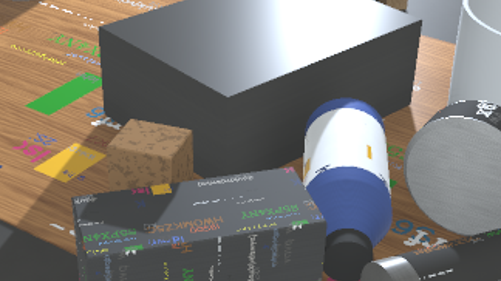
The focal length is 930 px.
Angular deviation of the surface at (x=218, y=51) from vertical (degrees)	90
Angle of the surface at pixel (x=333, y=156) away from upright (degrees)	68
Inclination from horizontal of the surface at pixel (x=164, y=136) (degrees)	0
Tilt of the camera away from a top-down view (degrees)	59
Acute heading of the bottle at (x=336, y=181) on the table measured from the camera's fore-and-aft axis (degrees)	3
